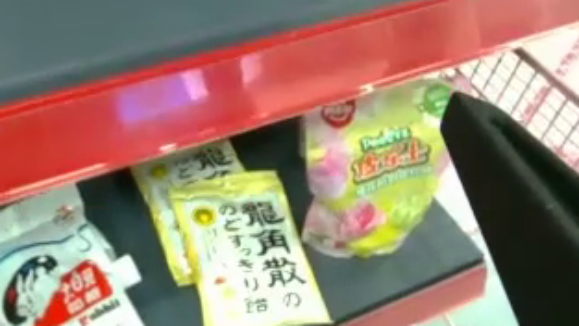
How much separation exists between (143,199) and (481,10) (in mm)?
467

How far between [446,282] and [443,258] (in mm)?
27

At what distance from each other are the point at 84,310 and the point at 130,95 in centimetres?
38.0

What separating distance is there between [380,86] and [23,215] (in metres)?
0.43

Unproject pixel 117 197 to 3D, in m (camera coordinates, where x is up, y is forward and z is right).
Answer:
(-0.041, 0.694, -0.203)

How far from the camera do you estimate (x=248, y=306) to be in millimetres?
620

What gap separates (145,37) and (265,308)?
0.42 meters

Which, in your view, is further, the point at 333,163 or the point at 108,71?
the point at 333,163

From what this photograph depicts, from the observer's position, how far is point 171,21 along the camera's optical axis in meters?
0.27

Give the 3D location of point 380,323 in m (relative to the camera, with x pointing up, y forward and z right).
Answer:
(-0.171, 0.689, 0.091)

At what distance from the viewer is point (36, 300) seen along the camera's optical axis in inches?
21.79

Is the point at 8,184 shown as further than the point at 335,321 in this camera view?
No

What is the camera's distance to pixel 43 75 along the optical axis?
23.8 centimetres

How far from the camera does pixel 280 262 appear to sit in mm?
659

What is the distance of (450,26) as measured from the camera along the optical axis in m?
0.33

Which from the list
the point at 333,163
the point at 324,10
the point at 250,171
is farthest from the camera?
the point at 250,171

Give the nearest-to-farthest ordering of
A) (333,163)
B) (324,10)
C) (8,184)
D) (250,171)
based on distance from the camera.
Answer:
(8,184) < (324,10) < (333,163) < (250,171)

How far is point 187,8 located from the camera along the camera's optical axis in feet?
0.92

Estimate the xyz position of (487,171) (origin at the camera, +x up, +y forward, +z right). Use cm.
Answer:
(-0.1, 12.2, 3.5)

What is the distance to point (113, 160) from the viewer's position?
26.0 cm

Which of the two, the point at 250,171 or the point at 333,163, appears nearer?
the point at 333,163

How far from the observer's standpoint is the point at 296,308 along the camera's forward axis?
637 mm

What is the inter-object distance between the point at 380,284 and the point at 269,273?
0.409 ft
